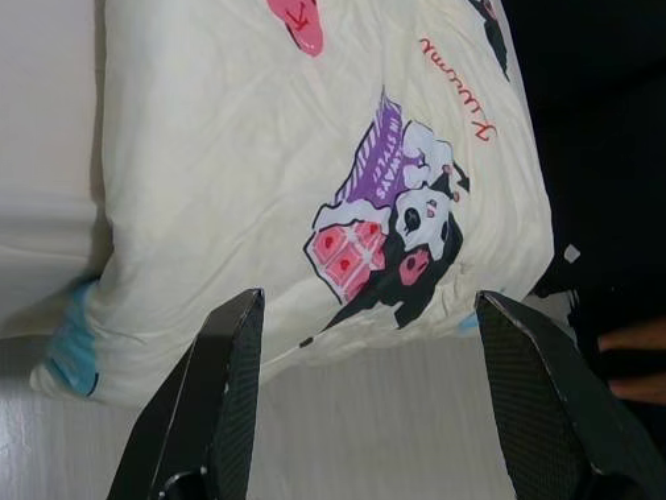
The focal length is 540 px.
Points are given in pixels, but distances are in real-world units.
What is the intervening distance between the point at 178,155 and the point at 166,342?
0.11m

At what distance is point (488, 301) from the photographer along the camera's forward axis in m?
0.11

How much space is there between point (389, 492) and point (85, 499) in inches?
21.70

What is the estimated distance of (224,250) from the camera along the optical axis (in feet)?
1.11

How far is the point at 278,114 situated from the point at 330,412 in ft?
2.26

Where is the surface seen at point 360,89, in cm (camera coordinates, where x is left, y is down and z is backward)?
(-2.3, -13.6, -45.5)

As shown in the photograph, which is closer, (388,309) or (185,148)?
(185,148)

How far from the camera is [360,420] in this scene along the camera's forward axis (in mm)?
993

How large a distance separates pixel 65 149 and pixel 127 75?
0.174ft

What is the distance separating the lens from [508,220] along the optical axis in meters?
0.67

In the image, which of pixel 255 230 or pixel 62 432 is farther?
pixel 62 432

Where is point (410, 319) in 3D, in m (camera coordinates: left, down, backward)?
(-0.084, 0.076, -0.586)

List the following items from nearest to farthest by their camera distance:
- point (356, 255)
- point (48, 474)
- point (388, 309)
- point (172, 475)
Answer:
point (172, 475) → point (356, 255) → point (388, 309) → point (48, 474)

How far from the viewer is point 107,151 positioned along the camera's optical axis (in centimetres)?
29.1

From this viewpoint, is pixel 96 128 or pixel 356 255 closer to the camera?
pixel 96 128

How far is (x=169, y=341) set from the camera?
1.088 feet

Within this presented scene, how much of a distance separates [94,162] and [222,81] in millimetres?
94

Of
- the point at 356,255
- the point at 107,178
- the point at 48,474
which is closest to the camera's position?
the point at 107,178

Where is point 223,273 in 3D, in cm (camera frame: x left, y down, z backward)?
(6.9, 1.5, -33.9)

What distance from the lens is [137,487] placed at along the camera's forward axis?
6.8 centimetres

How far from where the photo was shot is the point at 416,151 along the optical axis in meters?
0.52

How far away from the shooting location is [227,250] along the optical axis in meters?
0.34

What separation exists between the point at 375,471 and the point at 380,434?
0.07 meters
